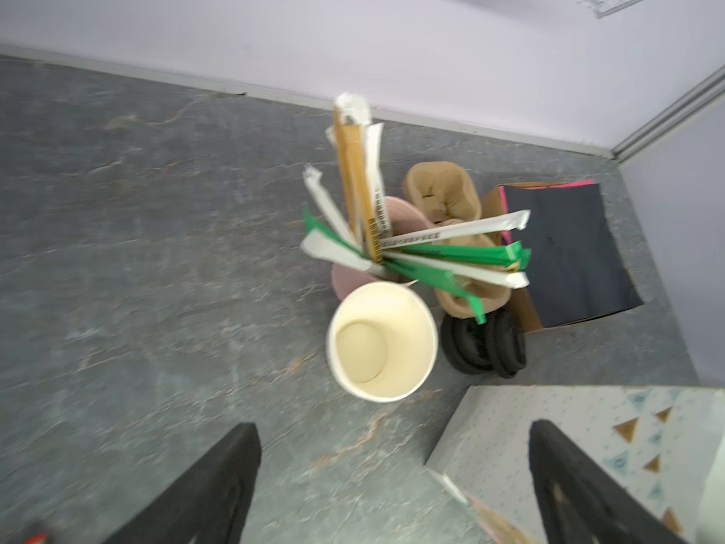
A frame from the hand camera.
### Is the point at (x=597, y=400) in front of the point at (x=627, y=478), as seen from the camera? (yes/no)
no

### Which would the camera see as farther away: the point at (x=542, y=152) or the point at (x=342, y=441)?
the point at (x=542, y=152)

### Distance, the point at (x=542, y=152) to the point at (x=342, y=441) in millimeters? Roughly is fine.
600 mm

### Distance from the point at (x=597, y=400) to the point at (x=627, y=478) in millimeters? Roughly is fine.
61 mm

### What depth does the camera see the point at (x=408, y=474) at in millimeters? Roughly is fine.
348 mm

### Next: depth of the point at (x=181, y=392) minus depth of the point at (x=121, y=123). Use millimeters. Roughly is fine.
-78 mm

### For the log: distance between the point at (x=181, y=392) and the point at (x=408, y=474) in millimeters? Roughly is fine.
259 mm

